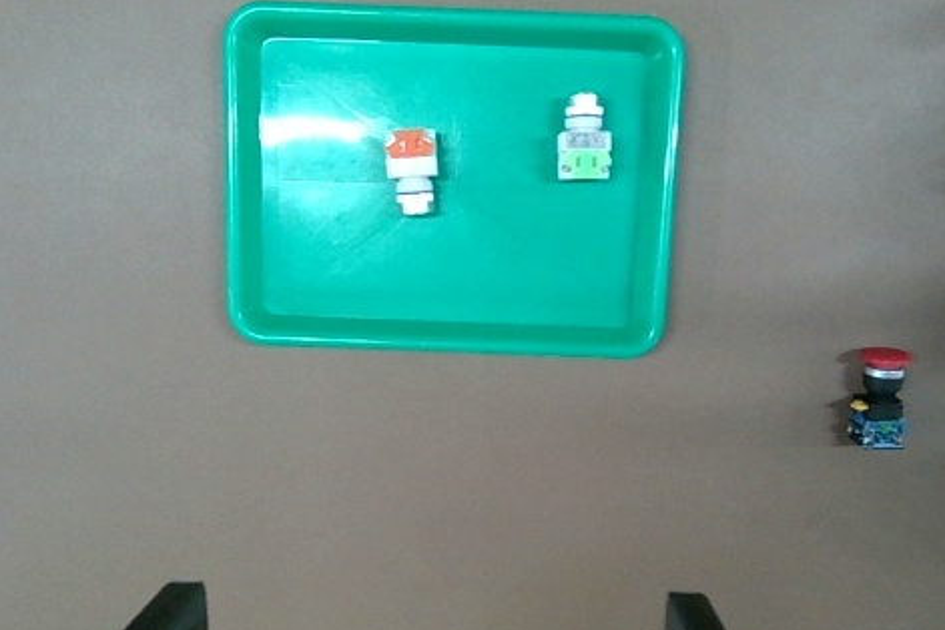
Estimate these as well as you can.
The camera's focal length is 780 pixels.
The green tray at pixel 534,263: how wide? 336mm
